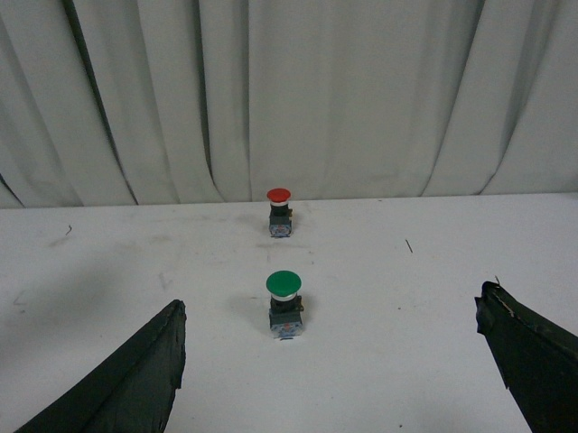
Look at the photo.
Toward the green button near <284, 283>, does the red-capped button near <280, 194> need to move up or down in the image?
down
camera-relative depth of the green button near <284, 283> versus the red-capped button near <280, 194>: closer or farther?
closer
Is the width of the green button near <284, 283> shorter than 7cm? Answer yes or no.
Yes
